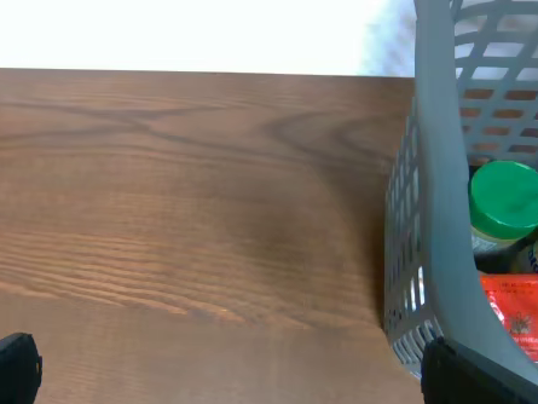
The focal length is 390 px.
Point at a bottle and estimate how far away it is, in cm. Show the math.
Pixel: (509, 191)
Edges: (508, 161), (514, 242)
Apparent span = √((514 - 508)² + (242 - 161)²) = 81 px
Actual span ≈ 7.3 cm
Depth = focal length × actual span / apparent span = 390 × 7.3 / 81 = 35.1 cm
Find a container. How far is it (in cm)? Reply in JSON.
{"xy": [437, 304], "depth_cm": 14.8}
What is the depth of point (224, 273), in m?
0.45
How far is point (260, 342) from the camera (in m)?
0.41
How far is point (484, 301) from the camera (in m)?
0.14
